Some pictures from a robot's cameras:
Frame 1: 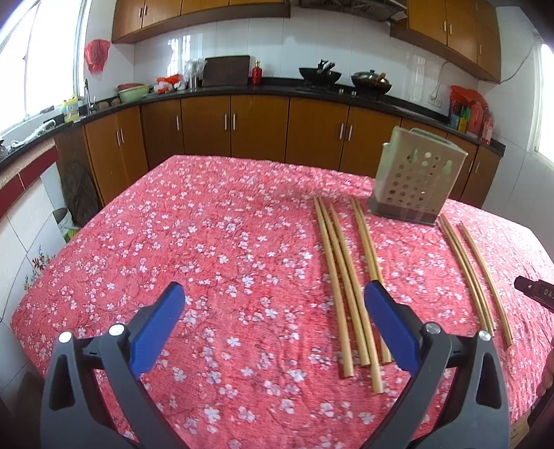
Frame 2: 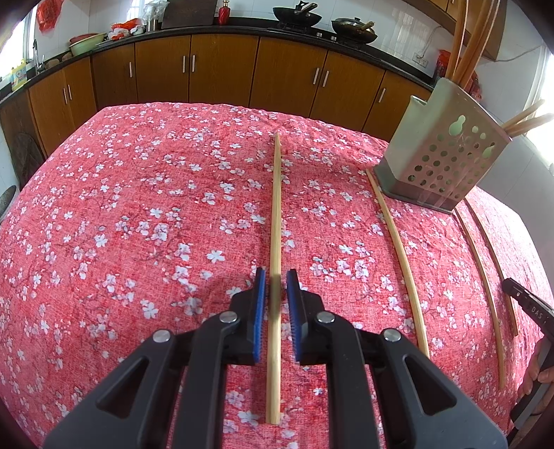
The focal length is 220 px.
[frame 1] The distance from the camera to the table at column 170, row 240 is 24.1cm.
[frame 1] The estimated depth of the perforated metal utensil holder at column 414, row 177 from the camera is 26.9cm.
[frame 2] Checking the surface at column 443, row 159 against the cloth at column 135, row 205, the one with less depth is the cloth at column 135, row 205.
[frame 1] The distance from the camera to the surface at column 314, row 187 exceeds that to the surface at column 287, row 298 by 18.0cm.
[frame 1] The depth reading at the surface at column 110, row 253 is 21.0cm.
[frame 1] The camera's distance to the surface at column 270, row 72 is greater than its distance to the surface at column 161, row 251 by 129.5cm.
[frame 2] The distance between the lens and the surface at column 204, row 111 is 26.0cm.
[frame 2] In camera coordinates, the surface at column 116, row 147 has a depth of 18.6cm.
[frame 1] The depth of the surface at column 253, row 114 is 125.5cm.
